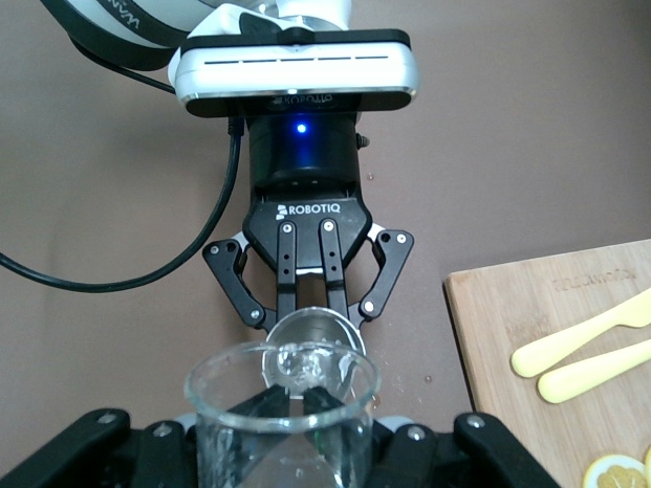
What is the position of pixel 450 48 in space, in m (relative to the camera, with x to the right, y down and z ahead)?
(0.138, -0.216, 0.445)

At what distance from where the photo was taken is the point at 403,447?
0.339 feet

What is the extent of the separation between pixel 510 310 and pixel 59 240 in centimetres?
42.3

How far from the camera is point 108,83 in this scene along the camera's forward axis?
0.46 m

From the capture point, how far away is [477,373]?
0.31 m

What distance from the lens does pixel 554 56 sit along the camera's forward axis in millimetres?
433

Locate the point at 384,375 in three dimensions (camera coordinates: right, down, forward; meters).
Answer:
(0.049, 0.110, 0.336)

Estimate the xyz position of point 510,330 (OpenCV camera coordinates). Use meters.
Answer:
(0.148, 0.070, 0.323)

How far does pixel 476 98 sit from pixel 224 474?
0.43 metres

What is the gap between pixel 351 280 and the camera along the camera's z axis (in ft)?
1.20

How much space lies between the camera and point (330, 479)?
8.7 cm

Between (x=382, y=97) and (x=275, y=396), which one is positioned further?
(x=382, y=97)

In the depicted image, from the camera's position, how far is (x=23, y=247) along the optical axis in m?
0.40

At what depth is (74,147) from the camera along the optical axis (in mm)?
434

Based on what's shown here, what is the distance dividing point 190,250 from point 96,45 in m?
0.14

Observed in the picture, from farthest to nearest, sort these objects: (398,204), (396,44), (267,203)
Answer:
(398,204), (267,203), (396,44)

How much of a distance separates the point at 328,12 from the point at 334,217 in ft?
0.39

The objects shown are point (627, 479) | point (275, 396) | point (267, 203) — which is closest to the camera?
point (275, 396)

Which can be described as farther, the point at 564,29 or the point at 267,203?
the point at 564,29

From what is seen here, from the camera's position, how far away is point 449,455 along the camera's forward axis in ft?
0.34

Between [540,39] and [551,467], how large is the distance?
423 mm

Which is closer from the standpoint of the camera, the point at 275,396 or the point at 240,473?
the point at 240,473

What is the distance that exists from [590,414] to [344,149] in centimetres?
26.8
